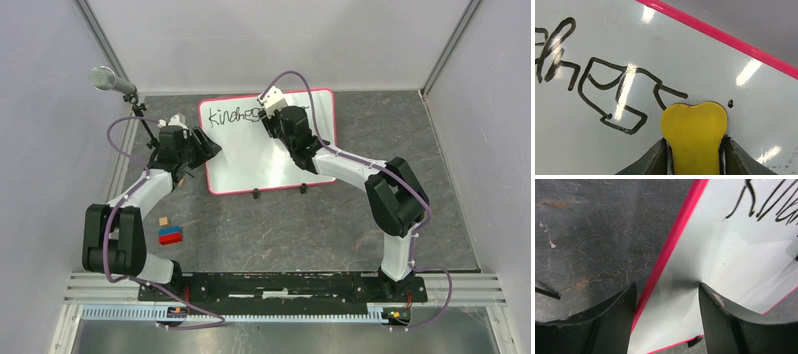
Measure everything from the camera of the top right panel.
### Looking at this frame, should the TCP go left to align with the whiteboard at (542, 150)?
yes

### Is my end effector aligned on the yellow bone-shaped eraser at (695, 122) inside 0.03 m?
yes

